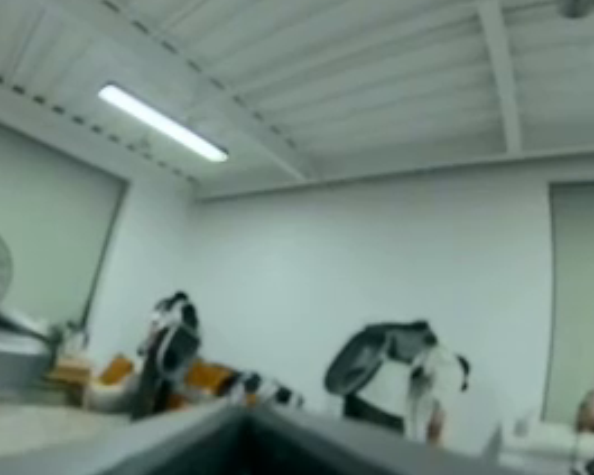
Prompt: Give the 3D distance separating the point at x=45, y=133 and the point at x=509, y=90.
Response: 4.04 m

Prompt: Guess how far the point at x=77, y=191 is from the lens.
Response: 3.32 m

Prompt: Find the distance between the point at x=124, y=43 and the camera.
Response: 1.73 m

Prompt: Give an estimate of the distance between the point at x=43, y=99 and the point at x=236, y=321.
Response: 3.07 m

